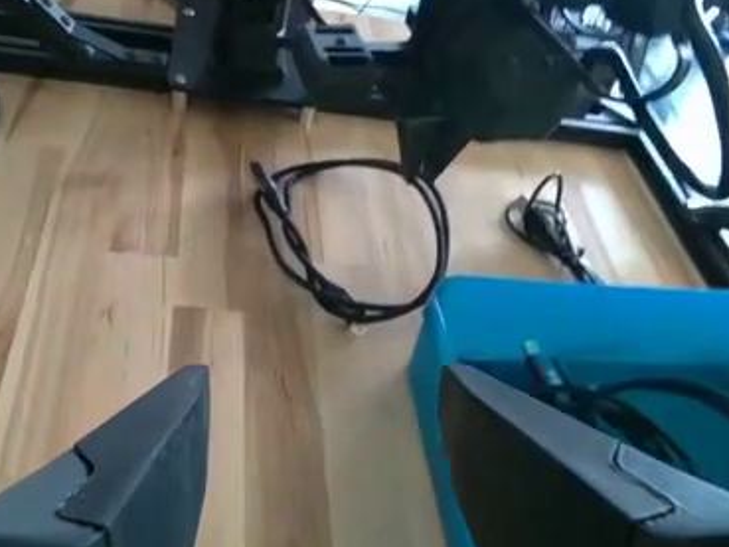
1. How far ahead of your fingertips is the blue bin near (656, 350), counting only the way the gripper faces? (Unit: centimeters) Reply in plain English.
Along the tool axis, the blue bin near (656, 350) sits beyond the tool tip by 28.7 cm.
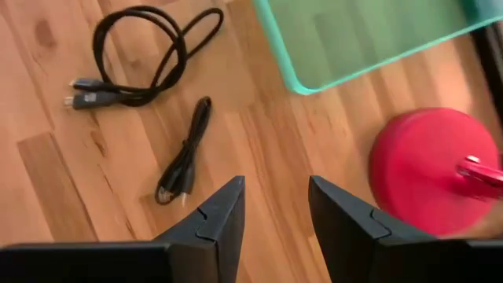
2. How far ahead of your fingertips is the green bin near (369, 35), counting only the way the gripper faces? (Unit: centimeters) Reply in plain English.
Along the tool axis, the green bin near (369, 35) sits beyond the tool tip by 23.8 cm.
